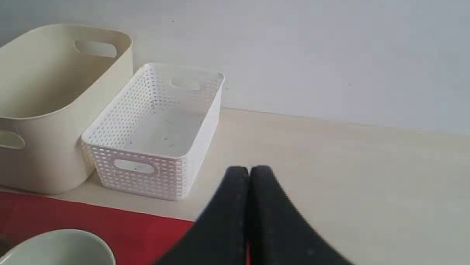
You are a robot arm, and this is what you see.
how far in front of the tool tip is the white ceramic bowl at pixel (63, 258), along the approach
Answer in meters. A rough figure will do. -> 0.23 m
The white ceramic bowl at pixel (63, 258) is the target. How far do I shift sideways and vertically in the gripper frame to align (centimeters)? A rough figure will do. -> Left 20 cm, down 25 cm
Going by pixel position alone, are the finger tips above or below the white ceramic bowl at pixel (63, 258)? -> Above
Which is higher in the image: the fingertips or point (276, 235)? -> The fingertips
